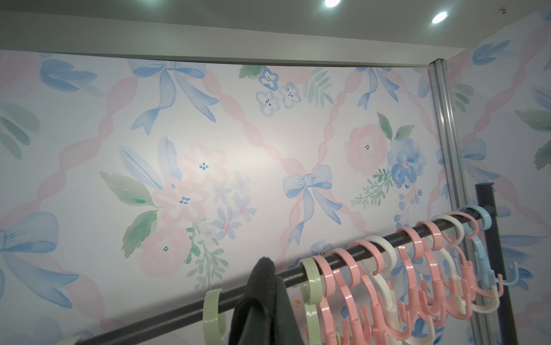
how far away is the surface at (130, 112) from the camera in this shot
approximately 36.0 centimeters

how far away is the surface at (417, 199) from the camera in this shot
approximately 60.1 centimeters

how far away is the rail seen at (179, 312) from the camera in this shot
approximately 17.4 centimeters

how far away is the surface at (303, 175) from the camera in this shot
approximately 48.2 centimeters

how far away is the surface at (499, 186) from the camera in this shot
approximately 55.3 centimeters

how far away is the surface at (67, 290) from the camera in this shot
approximately 30.8 centimeters

